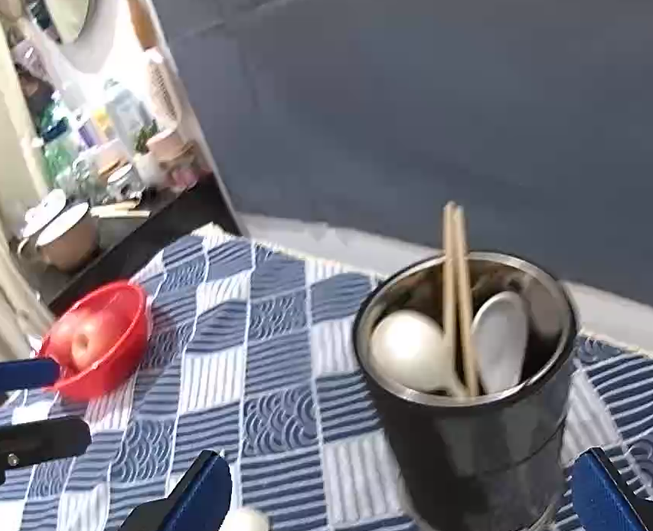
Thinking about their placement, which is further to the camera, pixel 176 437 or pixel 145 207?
pixel 145 207

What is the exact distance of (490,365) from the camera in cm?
24.5

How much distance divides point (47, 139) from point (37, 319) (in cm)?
42.5

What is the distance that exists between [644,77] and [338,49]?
287 millimetres

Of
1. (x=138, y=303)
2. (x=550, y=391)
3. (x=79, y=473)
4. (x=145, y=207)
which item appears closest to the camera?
(x=550, y=391)

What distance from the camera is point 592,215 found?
0.353 meters

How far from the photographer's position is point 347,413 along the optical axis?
385mm

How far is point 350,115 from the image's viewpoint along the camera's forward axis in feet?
1.599

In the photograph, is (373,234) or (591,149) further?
(373,234)

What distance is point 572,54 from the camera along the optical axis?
0.939ft

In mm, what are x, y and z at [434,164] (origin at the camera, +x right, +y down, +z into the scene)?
(103, -101, 449)

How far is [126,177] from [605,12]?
80.9 cm

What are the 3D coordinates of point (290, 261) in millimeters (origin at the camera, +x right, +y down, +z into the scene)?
(-46, -5, 603)

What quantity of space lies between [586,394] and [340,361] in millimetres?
222

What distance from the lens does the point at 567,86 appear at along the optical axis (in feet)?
0.999

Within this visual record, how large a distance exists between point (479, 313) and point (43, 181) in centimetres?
124.6

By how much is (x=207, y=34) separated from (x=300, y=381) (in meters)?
0.463

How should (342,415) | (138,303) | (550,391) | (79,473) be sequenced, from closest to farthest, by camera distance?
(550,391), (342,415), (79,473), (138,303)

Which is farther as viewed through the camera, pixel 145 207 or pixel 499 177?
pixel 145 207

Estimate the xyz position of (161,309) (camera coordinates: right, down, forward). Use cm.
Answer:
(-22.3, 5.3, 60.4)

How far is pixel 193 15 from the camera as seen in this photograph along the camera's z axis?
563 mm

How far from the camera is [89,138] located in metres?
0.914

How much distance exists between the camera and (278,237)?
741 mm
